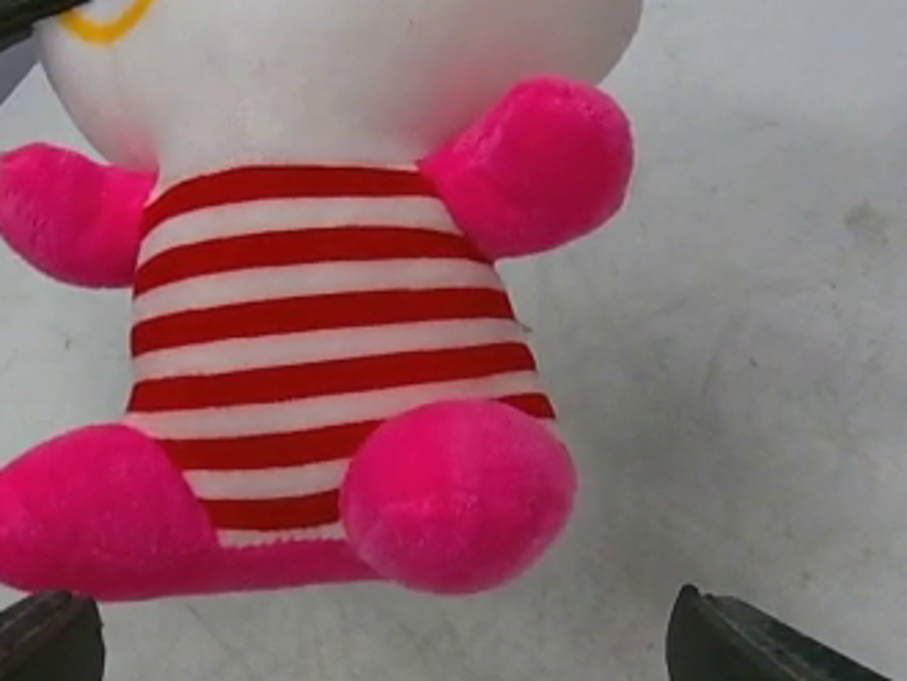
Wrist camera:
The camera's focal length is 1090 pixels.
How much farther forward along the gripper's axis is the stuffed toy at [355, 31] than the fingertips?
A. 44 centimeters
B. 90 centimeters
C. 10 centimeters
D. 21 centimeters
C
